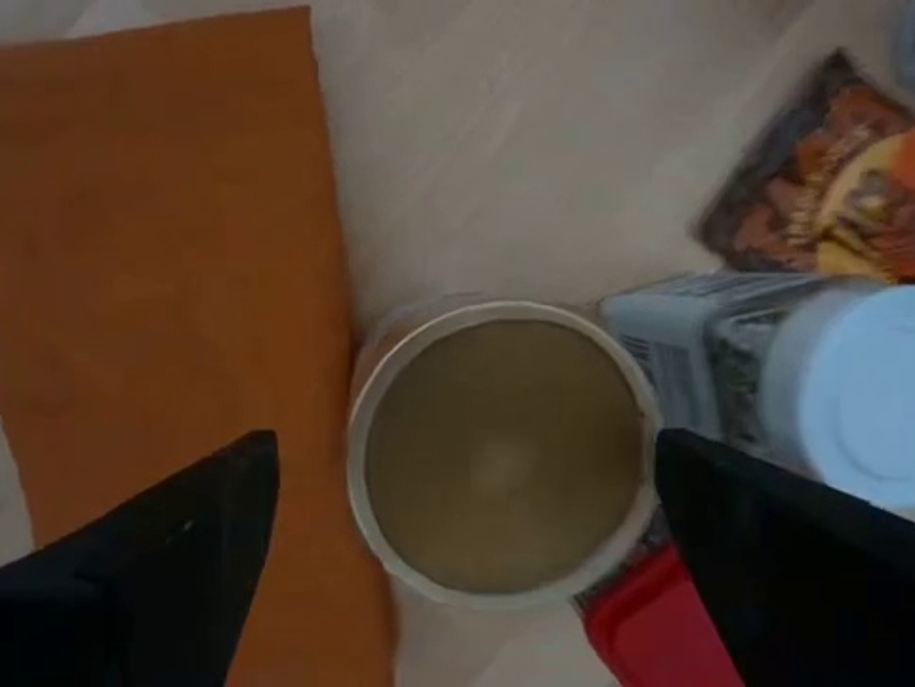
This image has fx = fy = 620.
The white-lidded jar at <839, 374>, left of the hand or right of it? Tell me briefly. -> Right.
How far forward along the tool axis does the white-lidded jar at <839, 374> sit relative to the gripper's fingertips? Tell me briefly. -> 1.1cm from the fingertips.
